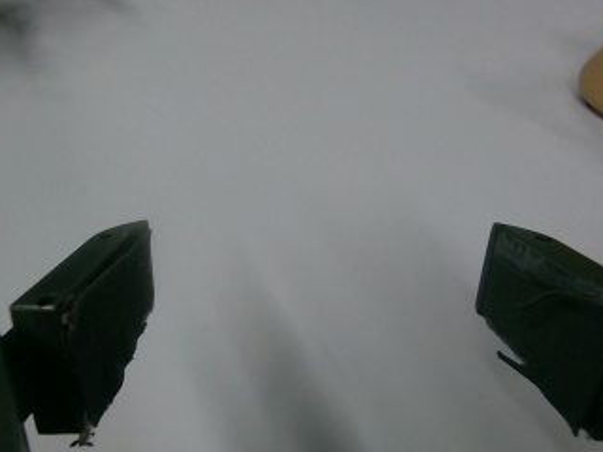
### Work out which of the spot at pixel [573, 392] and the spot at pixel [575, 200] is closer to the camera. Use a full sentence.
Between the spot at pixel [573, 392] and the spot at pixel [575, 200], the one more in the foreground is the spot at pixel [573, 392].

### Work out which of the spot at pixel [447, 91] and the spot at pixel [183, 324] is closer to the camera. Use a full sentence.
Between the spot at pixel [447, 91] and the spot at pixel [183, 324], the one more in the foreground is the spot at pixel [183, 324].

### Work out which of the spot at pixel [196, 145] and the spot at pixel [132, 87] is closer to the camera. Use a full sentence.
Between the spot at pixel [196, 145] and the spot at pixel [132, 87], the one more in the foreground is the spot at pixel [196, 145].

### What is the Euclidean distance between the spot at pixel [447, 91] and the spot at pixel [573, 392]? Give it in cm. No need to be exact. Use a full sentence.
The straight-line distance between the spot at pixel [447, 91] and the spot at pixel [573, 392] is 22cm.

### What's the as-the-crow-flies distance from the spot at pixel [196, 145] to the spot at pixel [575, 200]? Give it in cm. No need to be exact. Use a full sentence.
Measured point to point, the spot at pixel [196, 145] and the spot at pixel [575, 200] are 20cm apart.

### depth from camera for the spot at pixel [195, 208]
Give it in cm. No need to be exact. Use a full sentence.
From the look of it, the spot at pixel [195, 208] is 21cm from the camera.

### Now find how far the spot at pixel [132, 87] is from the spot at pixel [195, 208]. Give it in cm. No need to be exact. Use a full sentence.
The distance of the spot at pixel [195, 208] from the spot at pixel [132, 87] is about 13cm.

